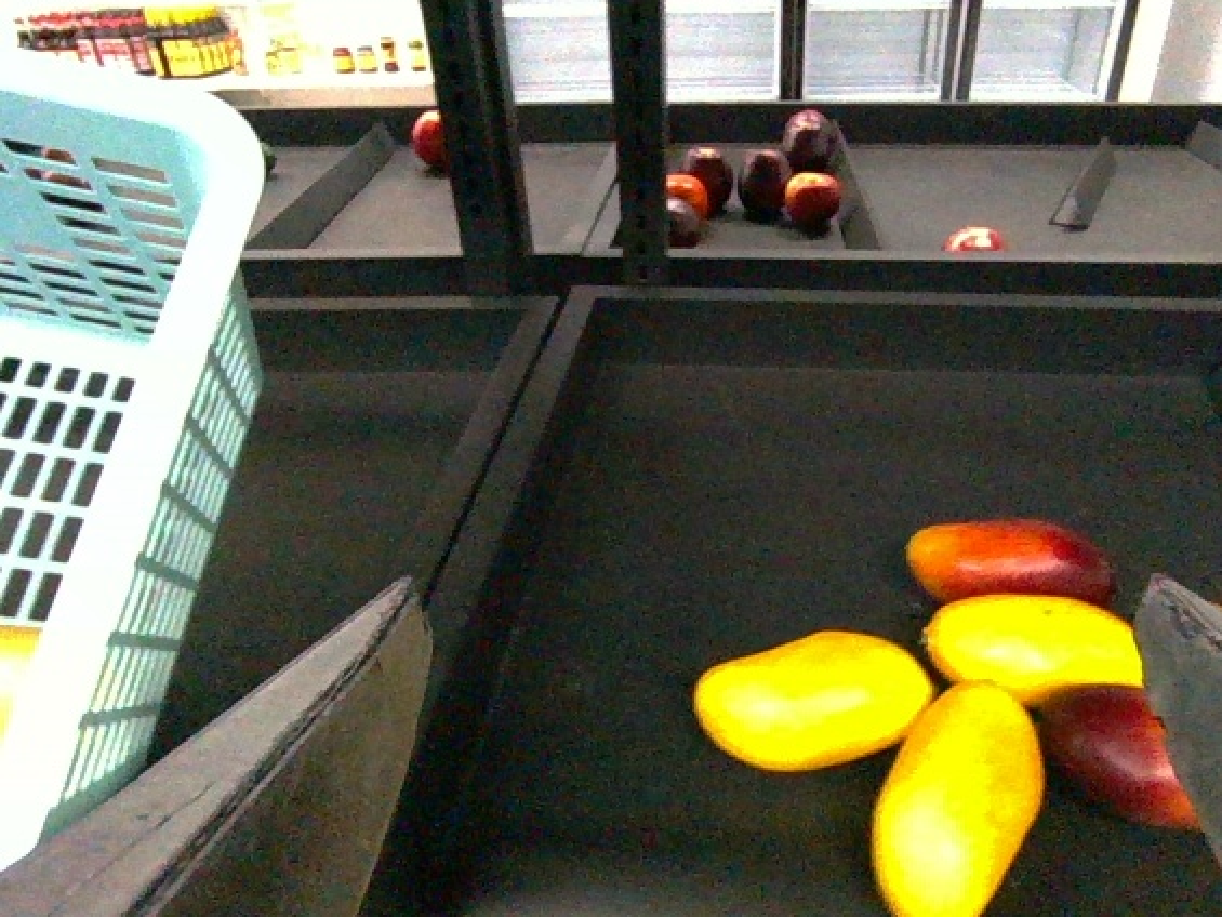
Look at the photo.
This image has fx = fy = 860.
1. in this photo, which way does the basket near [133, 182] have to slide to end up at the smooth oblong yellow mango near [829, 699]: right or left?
right
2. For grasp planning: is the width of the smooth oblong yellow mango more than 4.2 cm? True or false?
true
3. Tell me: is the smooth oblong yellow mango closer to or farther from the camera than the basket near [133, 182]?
farther
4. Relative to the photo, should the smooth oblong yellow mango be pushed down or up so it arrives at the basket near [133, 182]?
up
